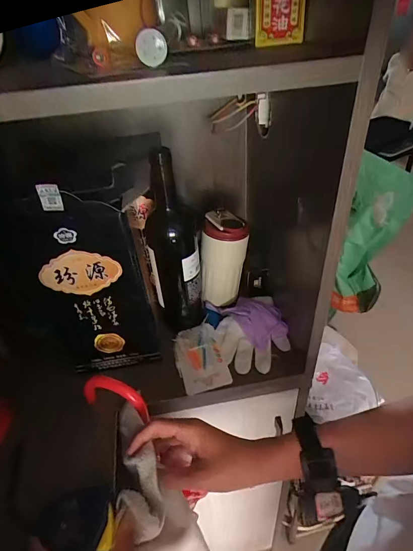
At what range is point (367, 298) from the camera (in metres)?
0.410

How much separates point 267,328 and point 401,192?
0.922 ft

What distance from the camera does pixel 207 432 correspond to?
1.285ft

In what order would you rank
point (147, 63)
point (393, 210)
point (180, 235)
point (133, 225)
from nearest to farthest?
point (147, 63) < point (393, 210) < point (180, 235) < point (133, 225)

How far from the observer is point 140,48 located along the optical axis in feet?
0.859

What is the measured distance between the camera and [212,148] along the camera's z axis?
0.576 metres

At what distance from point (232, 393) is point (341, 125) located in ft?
1.239

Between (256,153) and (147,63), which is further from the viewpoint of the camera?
(256,153)

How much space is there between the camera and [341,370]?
899 mm

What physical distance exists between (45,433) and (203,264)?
0.344 meters

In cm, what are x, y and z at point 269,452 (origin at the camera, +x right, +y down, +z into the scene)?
(7.0, 19.8, 37.8)

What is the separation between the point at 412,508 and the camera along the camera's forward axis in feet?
1.102

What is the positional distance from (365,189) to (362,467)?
29.6 cm

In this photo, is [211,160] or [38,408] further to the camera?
[211,160]

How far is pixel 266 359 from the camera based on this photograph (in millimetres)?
511

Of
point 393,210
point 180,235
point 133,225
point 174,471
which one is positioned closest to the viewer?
point 393,210

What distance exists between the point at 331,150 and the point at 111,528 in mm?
505

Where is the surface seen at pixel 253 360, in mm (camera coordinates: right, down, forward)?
(72, 130, 518)

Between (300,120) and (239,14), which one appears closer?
(239,14)

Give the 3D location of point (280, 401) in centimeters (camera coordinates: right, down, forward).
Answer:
(12.4, 21.2, 56.6)

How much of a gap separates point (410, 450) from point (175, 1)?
2.016 ft

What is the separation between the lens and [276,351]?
0.535 metres

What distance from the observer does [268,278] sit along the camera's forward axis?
0.605 metres
